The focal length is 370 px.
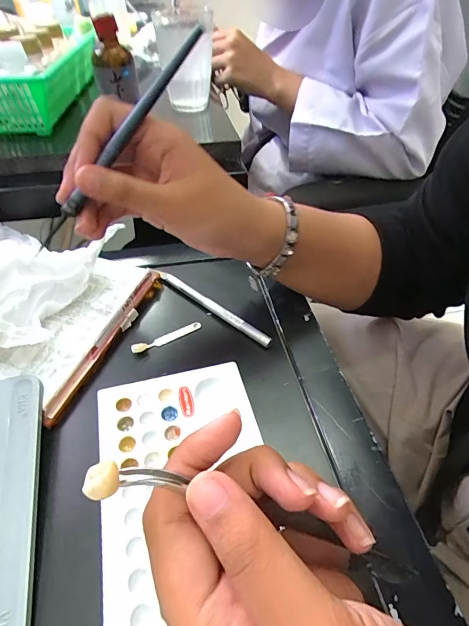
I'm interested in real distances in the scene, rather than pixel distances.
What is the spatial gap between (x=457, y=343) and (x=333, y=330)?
0.12 meters

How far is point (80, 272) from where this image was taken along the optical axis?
0.968ft

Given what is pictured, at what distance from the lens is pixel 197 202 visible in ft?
0.73

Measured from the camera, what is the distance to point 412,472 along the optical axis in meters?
0.36

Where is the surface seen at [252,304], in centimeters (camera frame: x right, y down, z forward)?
(1.6, -0.8, 33.1)

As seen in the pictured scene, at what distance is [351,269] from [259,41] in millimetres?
612

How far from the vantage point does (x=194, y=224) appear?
22.9 cm

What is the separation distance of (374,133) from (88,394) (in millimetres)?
488

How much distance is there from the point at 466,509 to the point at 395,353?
141 millimetres

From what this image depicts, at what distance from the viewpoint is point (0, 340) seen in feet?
0.78

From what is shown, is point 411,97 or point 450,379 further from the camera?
point 411,97

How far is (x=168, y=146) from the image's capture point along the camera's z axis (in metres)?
0.22

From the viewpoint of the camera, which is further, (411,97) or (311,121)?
(311,121)

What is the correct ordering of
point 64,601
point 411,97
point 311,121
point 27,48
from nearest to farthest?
1. point 64,601
2. point 27,48
3. point 411,97
4. point 311,121

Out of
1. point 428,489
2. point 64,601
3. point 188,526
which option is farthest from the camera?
point 428,489

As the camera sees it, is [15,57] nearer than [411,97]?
Yes

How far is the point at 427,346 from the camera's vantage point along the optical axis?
0.38 meters

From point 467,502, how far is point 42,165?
1.575 feet

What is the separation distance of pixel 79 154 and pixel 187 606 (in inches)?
8.60

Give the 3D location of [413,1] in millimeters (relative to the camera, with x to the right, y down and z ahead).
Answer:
(214, -372, 448)

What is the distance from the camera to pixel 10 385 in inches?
9.21

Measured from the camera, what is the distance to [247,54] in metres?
0.55

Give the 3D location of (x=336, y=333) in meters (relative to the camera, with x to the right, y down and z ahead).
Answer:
(0.108, 0.022, 0.397)
